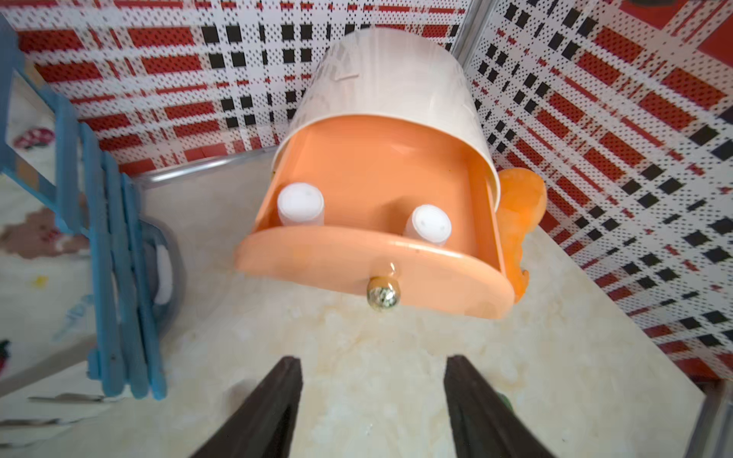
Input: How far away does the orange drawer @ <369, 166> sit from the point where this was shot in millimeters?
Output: About 262 millimetres from the camera.
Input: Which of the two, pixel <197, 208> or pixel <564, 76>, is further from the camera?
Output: Looks like pixel <564, 76>.
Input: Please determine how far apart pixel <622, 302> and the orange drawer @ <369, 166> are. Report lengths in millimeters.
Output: About 598 millimetres, straight-line.
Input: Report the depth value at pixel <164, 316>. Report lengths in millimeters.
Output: Estimated at 308 millimetres.
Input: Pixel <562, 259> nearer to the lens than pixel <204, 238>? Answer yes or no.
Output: no
